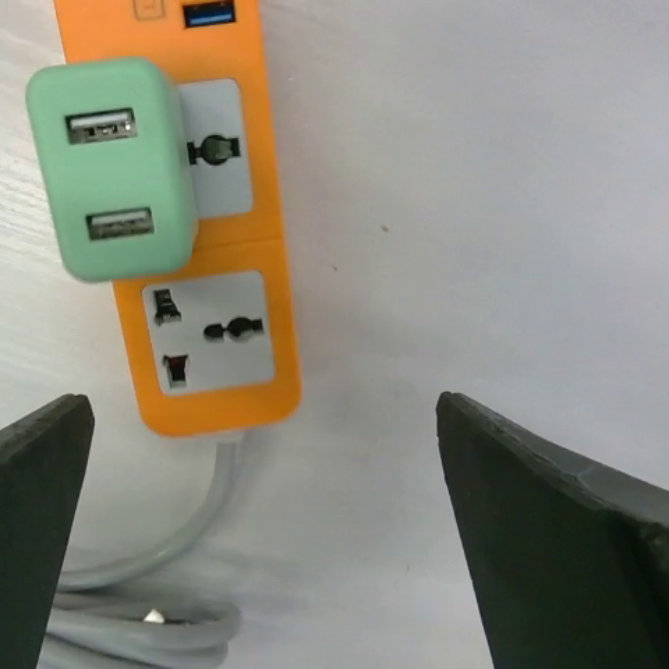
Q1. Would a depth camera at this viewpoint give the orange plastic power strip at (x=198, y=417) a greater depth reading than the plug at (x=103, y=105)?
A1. yes

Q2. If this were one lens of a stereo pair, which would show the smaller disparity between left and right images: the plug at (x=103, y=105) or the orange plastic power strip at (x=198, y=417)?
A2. the orange plastic power strip

